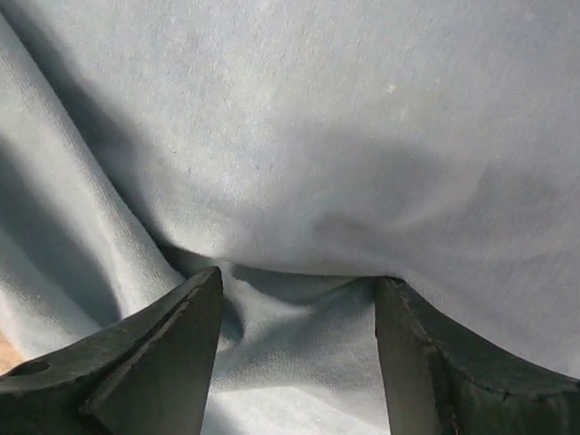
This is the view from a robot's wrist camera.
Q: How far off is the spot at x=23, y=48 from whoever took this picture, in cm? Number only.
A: 13.6
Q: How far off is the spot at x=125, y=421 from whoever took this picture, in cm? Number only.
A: 7.7
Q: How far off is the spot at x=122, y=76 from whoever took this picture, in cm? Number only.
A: 13.6
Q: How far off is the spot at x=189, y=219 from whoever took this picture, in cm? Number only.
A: 15.0
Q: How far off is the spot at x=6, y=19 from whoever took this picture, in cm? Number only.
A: 13.7
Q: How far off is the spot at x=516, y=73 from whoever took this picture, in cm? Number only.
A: 11.3
